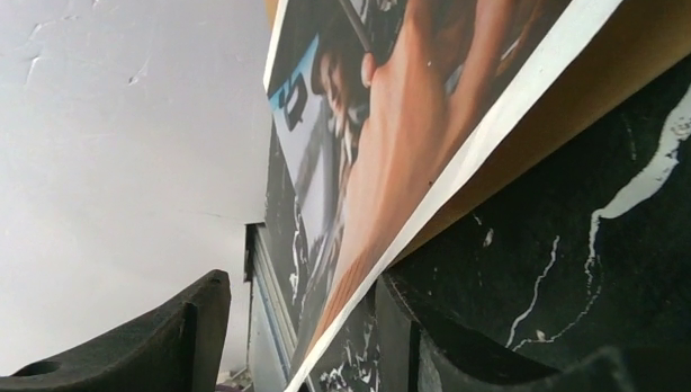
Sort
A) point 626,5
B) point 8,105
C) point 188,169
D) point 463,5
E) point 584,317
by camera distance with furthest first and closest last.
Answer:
point 188,169, point 8,105, point 463,5, point 584,317, point 626,5

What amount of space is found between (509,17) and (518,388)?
0.128 m

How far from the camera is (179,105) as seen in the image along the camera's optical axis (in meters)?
0.476

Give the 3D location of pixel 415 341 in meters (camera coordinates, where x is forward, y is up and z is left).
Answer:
(0.089, -0.027, -0.013)

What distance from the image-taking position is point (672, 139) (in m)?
0.111

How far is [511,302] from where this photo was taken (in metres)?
0.162

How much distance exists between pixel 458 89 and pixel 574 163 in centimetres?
5.0

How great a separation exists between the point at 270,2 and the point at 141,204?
0.830 feet

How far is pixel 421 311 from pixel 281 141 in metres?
0.323

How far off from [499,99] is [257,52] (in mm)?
372

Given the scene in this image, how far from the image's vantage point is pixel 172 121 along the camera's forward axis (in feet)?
1.579

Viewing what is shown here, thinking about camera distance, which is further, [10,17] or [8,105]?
[8,105]

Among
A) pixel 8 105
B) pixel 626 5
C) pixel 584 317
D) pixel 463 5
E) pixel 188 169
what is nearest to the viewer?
pixel 626 5

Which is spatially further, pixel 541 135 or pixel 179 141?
pixel 179 141

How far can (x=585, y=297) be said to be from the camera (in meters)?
0.134

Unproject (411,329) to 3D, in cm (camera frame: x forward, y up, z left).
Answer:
(9.4, -2.6, -1.3)

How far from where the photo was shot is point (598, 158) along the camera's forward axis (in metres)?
0.129

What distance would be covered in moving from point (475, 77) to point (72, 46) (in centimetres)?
39.0

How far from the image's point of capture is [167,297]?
597 millimetres

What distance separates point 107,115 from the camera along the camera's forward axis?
1.502 feet

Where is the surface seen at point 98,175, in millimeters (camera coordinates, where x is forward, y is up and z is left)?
(484, 21, 251)

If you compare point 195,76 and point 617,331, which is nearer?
point 617,331

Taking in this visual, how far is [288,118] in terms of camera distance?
1.284ft
